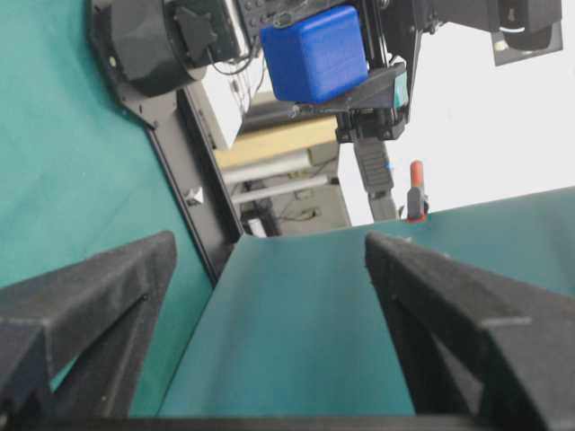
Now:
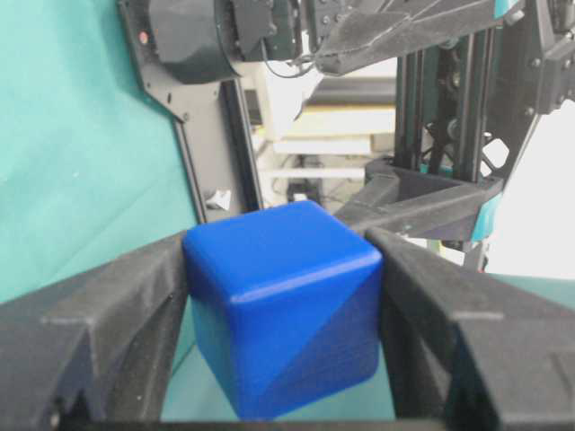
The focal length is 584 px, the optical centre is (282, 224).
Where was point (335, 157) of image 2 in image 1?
[278, 178]
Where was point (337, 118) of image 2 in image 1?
[272, 139]
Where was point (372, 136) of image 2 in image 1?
[308, 150]
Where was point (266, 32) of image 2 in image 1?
[209, 40]
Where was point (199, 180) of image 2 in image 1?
[177, 180]
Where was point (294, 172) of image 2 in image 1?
[243, 196]
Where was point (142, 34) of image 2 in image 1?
[111, 58]
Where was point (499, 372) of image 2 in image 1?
on the gripper
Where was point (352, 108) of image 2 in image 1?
[284, 127]
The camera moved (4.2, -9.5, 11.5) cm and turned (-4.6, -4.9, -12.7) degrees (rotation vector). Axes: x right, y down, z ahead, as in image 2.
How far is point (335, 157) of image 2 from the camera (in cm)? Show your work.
Same point in image 1: (278, 178)
Lens distortion: small
Corrected for the turn = (278, 178) rotated by (4.6, 4.9, 12.7) degrees = (343, 136)
Parallax in y = 136 - 157 = -21 px
Pixels from centre = 136 - 224 = -88 px
Depth = (focal length * move down - pixels from centre * move ahead) / parallax = (584 * (-9.5) - (-88) * 11.5) / (-21) = (-5548 - (-1012)) / (-21) = -4536 / (-21) = 216.0 cm
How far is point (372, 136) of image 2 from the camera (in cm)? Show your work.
Same point in image 1: (308, 150)
Lens distortion: small
Corrected for the turn = (308, 150) rotated by (4.6, 4.9, 12.7) degrees = (380, 115)
Parallax in y = 115 - 136 = -21 px
Pixels from centre = 115 - 224 = -109 px
Depth = (focal length * move down - pixels from centre * move ahead) / parallax = (584 * (-9.5) - (-109) * 11.5) / (-21) = (-5548 - (-1253.5)) / (-21) = -4294.5 / (-21) = 204.5 cm
